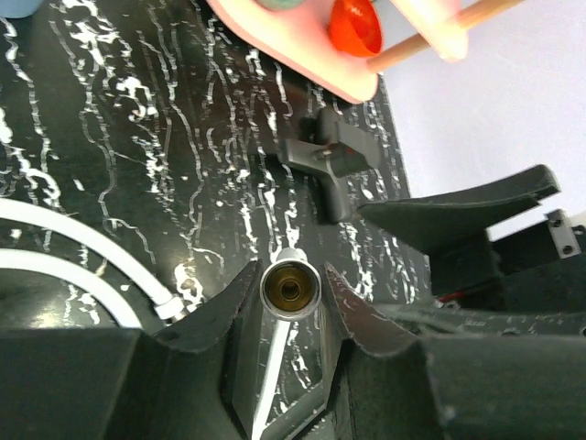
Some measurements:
depth to the spot at (500, 332) - 18 cm
dist the spot at (276, 211) to the spot at (500, 332) - 32 cm
viewer distance to the spot at (120, 349) - 3 cm
larger camera distance the spot at (182, 118) or the spot at (315, 256) - the spot at (315, 256)
camera-to-spot at (292, 158) distance - 45 cm
camera depth of the spot at (276, 211) - 47 cm
